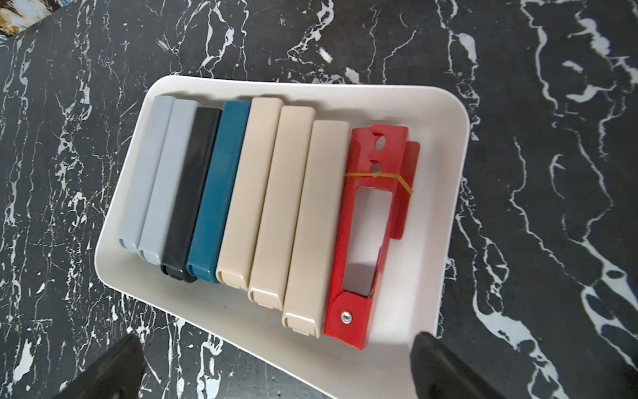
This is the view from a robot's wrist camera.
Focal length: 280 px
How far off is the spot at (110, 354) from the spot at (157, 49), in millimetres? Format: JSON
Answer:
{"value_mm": 349}
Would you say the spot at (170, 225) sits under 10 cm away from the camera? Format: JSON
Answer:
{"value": false}
